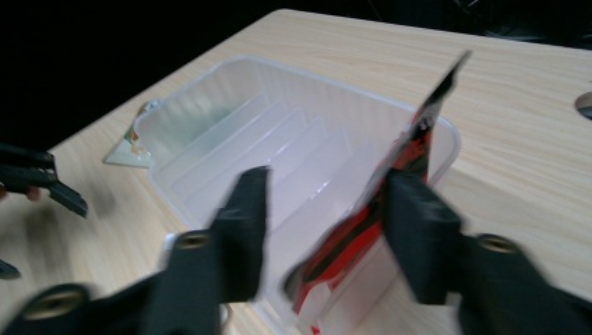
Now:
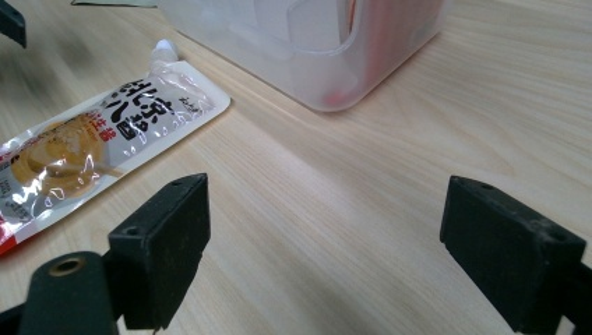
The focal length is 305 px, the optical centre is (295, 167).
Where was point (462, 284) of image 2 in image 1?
out of view
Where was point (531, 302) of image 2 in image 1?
on the gripper
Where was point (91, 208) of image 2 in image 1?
out of view
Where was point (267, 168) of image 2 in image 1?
out of view
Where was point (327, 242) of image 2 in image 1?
out of view
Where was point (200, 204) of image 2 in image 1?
on the gripper
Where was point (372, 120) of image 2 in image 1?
out of view
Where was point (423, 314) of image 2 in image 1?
out of view
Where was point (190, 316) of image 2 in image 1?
out of view
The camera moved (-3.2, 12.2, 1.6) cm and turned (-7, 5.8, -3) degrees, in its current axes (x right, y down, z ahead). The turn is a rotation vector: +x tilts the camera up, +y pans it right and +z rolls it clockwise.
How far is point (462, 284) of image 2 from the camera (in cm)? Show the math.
In image 1: out of view, so can't triangulate
Depth ≈ 12.4 cm
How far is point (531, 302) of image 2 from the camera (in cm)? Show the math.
In image 1: it moves with the camera, so can't triangulate
Depth ≈ 6.4 cm
